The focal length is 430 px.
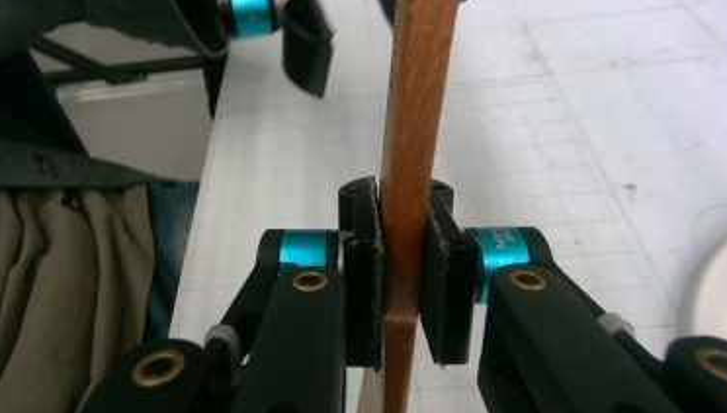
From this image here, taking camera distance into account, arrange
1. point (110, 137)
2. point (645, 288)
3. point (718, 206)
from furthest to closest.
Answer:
point (110, 137) → point (718, 206) → point (645, 288)

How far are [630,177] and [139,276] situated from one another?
315mm

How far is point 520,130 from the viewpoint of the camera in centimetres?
27.8

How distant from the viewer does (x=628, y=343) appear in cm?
6.3

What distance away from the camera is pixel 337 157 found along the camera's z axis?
0.275 meters

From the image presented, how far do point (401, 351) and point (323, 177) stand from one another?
18.1cm

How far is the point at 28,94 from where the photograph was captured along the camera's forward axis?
14.17 inches

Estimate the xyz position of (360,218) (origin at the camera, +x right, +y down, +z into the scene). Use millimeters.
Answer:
(-1, 2, 87)

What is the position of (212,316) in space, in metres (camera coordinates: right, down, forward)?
(-0.079, 0.057, 0.219)

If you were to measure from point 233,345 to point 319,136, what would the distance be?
23.5 centimetres

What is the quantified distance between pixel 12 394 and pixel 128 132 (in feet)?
4.086

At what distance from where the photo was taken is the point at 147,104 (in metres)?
1.340

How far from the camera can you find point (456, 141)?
0.276 meters

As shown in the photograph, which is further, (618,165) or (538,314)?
(618,165)

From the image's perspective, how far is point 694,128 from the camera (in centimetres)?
26.8

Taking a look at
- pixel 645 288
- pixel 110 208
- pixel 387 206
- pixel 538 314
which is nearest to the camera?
pixel 538 314

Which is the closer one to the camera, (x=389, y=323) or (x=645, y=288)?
(x=389, y=323)

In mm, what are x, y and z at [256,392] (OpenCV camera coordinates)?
(-12, 21, 47)

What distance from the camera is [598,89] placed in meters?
0.294

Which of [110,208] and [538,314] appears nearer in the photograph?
[538,314]

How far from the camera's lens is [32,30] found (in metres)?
0.274

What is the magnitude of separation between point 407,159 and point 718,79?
0.320 metres

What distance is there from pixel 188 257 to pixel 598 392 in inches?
9.03
